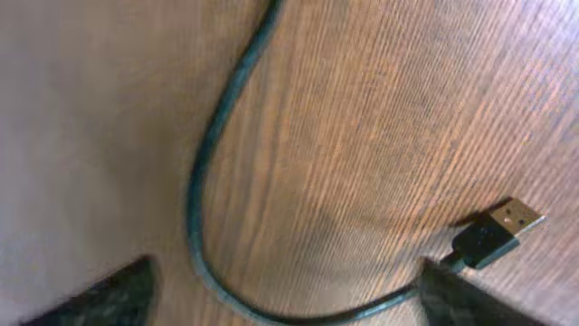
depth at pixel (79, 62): 162 mm
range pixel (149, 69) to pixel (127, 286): 114 mm
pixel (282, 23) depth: 125 mm
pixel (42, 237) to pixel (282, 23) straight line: 248 mm
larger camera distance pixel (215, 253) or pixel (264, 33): Pixel (215, 253)
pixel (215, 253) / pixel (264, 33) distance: 129 mm
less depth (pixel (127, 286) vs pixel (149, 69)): Pixel (127, 286)
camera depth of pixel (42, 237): 230 mm
